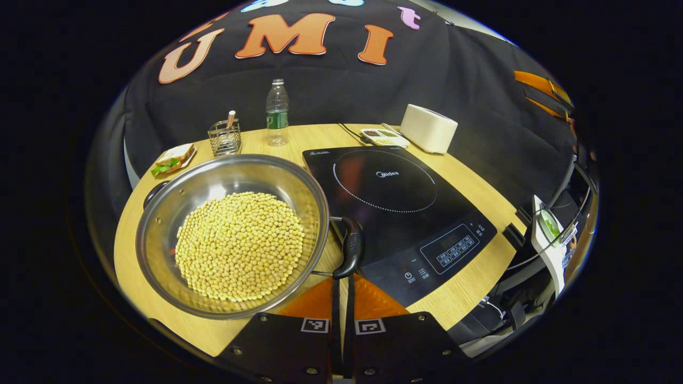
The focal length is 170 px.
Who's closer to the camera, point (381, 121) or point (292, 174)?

point (292, 174)

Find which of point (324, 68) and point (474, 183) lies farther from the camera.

point (324, 68)

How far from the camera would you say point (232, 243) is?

18.0 cm

